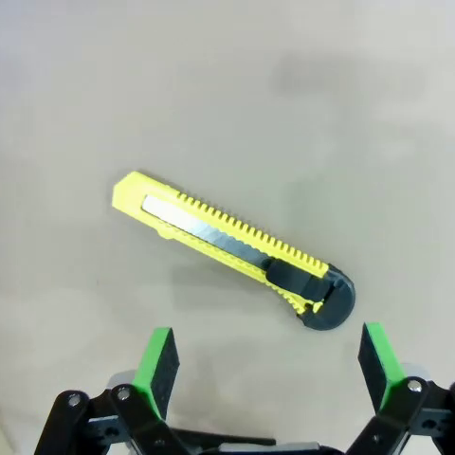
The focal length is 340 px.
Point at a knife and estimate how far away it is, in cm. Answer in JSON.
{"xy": [235, 252], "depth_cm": 18.0}
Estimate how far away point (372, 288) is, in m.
0.196
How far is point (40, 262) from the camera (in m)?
0.186
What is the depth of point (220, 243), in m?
0.179
